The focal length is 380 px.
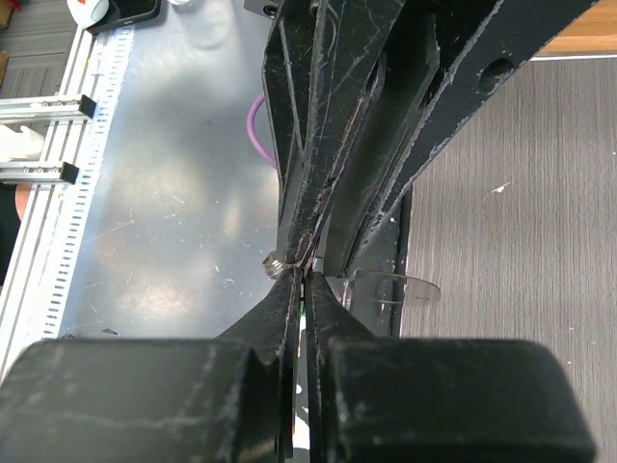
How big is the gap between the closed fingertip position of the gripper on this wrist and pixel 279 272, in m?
0.011

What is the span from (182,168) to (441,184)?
1.177 ft

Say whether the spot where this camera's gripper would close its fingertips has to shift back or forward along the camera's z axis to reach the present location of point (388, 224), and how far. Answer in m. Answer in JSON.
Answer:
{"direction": "forward", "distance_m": 0.312}

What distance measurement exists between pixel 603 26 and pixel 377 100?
0.515m

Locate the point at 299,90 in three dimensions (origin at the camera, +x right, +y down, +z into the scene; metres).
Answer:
(-0.003, -0.046, 0.123)

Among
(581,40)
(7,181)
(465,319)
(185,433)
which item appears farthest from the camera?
(7,181)

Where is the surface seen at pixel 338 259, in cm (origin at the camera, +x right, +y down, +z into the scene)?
(1.0, 1.0, 13.0)

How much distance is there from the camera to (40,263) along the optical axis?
57.2cm

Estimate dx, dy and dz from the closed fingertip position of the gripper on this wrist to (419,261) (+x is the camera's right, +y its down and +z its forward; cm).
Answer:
(13.2, 1.8, 29.3)

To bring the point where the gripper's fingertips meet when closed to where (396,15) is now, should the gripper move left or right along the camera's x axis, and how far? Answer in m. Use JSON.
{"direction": "right", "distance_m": 0.021}

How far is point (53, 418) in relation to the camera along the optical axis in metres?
0.030

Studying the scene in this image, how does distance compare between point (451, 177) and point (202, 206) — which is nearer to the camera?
point (451, 177)

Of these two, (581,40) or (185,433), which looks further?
(581,40)

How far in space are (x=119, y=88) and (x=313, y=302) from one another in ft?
2.138

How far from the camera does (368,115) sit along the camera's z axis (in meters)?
0.099

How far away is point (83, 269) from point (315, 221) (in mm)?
551

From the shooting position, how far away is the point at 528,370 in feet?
0.108

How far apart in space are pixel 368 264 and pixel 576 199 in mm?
242

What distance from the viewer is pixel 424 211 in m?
0.454

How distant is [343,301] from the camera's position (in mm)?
451

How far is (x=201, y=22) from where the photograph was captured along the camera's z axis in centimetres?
60.6

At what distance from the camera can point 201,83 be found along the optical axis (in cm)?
57.8

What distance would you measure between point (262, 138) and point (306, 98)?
0.419m

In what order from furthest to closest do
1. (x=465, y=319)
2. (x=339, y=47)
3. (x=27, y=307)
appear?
(x=27, y=307)
(x=465, y=319)
(x=339, y=47)

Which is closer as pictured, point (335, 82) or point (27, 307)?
point (335, 82)

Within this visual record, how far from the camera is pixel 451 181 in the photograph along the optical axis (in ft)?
1.490

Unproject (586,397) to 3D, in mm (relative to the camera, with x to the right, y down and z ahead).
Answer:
(276, 166, 373)
